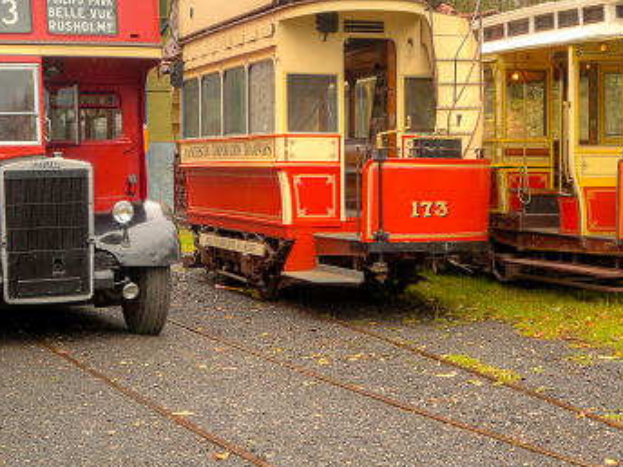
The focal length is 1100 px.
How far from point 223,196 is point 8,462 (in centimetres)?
821

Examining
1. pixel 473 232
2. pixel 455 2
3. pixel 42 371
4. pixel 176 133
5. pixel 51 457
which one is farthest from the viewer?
pixel 176 133

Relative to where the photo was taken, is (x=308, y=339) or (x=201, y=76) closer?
(x=308, y=339)

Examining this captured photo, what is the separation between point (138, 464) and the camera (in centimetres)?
643

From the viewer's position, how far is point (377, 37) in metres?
12.5

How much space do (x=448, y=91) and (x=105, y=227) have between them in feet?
14.1

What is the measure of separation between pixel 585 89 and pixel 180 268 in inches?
312

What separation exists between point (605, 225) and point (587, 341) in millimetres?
2387

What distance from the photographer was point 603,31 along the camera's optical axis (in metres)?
11.7

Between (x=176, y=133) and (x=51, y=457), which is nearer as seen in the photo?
(x=51, y=457)

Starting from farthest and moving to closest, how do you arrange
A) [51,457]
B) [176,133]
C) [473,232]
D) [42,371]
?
1. [176,133]
2. [473,232]
3. [42,371]
4. [51,457]

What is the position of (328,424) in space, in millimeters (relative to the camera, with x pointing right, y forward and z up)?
(114, 7231, -1233)

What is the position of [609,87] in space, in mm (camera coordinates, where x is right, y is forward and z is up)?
(3429, 12449, 1673)

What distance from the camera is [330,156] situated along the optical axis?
40.4 feet

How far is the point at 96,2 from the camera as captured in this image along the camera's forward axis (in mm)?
10725

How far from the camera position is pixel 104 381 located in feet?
28.7

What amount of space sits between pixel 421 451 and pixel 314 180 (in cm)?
608

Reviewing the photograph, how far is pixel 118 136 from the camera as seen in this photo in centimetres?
1156

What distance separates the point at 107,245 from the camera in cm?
1043

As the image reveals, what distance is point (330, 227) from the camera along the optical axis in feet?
40.7

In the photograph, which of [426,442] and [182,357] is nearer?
[426,442]

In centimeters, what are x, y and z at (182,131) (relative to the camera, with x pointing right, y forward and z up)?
(-194, 1661, 154)

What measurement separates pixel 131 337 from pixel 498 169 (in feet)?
17.3
